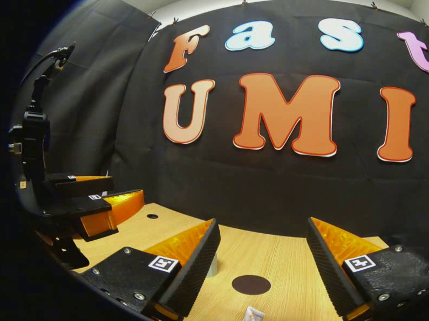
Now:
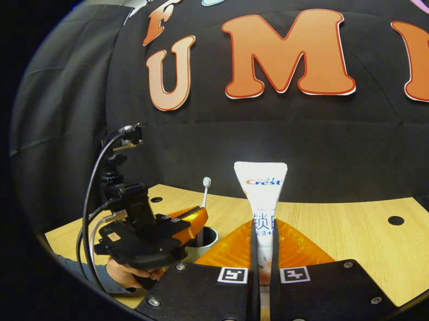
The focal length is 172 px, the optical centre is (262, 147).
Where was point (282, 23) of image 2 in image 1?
[289, 86]
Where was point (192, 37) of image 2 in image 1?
[212, 82]
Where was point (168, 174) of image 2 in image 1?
[166, 197]
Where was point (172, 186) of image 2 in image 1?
[167, 207]
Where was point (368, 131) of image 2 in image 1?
[342, 184]
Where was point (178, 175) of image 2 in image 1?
[175, 200]
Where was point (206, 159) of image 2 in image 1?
[205, 191]
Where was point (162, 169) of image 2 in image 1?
[161, 191]
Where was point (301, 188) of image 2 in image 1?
[283, 224]
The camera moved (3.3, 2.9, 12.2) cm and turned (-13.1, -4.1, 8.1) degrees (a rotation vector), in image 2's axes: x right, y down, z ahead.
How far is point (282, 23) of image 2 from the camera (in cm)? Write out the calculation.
In image 1: (289, 86)
Lens distortion: too large to triangulate
Depth by eye ≈ 35.1 cm
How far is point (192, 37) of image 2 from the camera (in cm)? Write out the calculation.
In image 1: (212, 82)
Lens distortion: too large to triangulate
Depth by eye ≈ 44.9 cm
